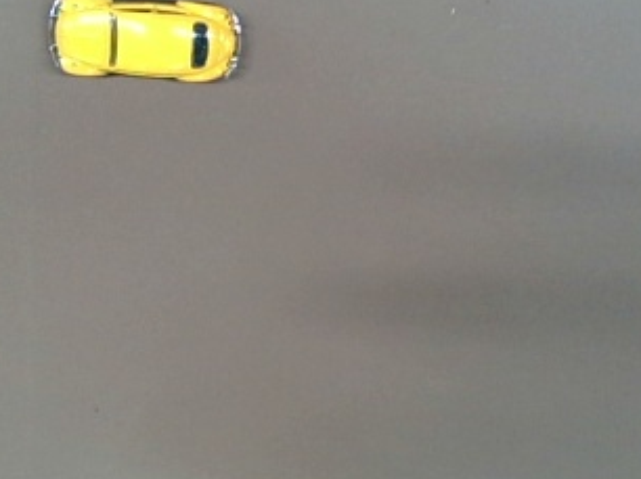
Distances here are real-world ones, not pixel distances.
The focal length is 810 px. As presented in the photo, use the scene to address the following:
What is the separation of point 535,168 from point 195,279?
229 millimetres

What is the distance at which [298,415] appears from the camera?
0.573 m

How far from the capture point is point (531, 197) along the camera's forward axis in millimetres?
536

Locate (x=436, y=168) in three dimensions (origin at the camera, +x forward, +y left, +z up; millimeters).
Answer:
(524, -72, 45)

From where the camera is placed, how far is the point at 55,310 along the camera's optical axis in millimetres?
531

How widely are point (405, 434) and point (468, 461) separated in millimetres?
52

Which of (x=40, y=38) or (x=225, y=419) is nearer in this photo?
(x=40, y=38)

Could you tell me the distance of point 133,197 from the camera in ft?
1.679

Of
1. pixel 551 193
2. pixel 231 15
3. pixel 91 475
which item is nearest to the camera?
pixel 231 15

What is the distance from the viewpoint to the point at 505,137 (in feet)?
1.710

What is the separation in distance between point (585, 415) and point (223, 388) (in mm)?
255

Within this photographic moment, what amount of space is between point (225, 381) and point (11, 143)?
0.215 metres

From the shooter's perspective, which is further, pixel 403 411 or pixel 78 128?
pixel 403 411

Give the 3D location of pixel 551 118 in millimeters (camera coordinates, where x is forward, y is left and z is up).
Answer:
(520, -142, 76)

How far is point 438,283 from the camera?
54.9cm

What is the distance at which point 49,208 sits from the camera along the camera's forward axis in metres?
0.508

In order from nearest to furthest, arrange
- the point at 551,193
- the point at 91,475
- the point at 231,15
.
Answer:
the point at 231,15
the point at 551,193
the point at 91,475

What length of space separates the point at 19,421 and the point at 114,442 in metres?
0.068

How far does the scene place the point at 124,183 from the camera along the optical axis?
1.667ft

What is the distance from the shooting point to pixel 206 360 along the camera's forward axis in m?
0.553

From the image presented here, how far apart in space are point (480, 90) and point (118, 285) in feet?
0.863

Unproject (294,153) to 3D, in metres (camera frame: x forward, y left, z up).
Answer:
(0.513, 0.018, 0.054)

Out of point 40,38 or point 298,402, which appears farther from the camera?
point 298,402
